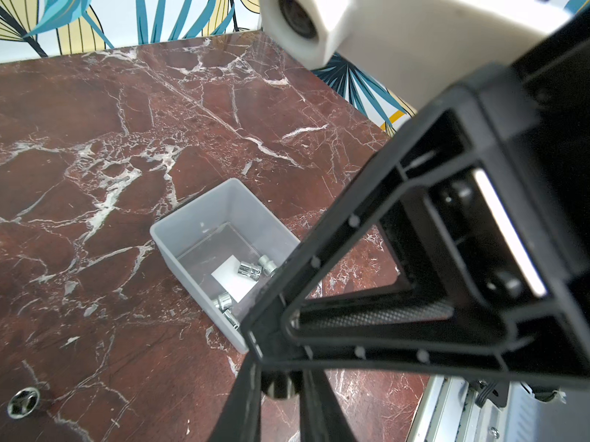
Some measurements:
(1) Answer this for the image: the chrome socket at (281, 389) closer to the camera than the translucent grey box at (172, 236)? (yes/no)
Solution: yes
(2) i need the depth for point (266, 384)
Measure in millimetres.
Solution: Depth: 76 mm.
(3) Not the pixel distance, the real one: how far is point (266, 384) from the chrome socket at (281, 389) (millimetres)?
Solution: Approximately 5 mm.
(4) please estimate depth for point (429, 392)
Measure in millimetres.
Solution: It's about 305 mm away.
